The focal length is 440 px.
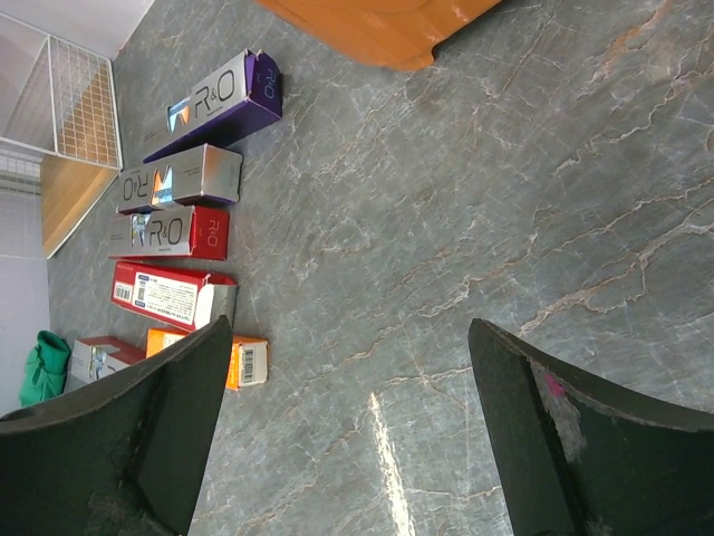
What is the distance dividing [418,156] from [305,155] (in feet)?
0.375

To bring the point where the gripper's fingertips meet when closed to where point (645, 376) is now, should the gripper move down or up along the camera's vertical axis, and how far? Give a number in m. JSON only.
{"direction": "down", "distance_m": 0.032}

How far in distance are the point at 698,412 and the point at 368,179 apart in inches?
10.76

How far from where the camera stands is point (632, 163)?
0.220 meters

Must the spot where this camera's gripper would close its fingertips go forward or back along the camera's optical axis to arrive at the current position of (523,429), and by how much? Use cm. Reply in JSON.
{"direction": "back", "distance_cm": 4.6}

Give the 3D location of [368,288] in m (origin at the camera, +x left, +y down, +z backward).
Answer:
(-0.010, 0.014, -0.319)

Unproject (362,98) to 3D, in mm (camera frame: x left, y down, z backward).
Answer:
(-5, -132, -337)

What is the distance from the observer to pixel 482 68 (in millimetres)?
275

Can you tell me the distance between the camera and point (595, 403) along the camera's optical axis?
0.078 meters

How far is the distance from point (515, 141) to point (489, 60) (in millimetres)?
58

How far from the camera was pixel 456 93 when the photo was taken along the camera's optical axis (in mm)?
286

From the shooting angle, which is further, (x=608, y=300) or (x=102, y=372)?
(x=102, y=372)

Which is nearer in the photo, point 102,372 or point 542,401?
point 542,401

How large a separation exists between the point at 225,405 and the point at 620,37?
41.1 centimetres

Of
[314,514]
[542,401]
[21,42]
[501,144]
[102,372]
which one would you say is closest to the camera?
[542,401]

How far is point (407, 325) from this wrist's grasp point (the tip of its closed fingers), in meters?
0.153

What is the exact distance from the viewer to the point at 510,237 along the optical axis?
0.841 feet

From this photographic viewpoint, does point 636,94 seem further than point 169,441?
Yes

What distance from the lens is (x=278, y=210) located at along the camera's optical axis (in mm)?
389

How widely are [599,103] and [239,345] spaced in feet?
0.988

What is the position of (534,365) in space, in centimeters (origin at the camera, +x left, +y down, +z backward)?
(-4.1, 2.2, -10.0)

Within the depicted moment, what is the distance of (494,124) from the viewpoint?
0.268 meters

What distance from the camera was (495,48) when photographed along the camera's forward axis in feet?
0.889

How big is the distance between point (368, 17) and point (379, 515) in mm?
313

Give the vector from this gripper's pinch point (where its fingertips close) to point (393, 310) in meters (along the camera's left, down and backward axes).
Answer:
(-0.028, 0.008, -0.155)

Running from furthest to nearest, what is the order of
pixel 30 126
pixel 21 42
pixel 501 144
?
pixel 30 126
pixel 21 42
pixel 501 144

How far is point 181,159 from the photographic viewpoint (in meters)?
0.425
